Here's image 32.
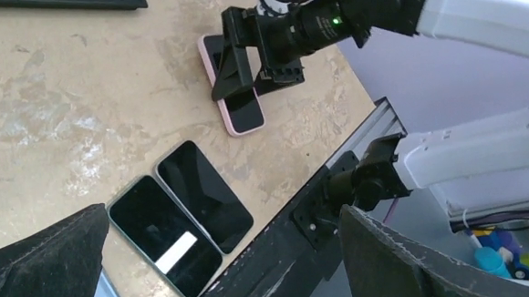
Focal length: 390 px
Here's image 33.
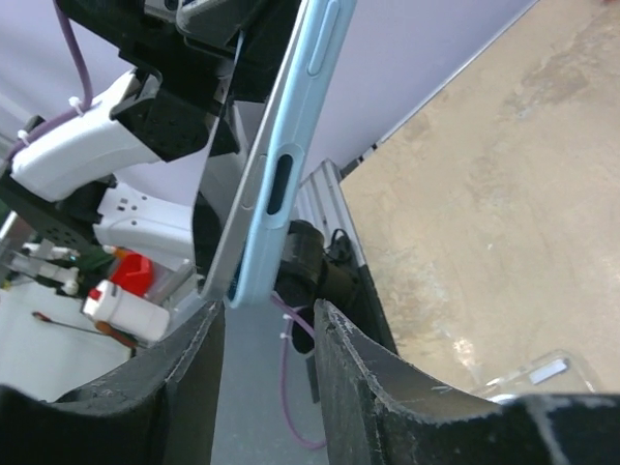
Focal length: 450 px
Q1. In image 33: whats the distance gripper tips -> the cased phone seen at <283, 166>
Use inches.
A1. about 2.2 inches

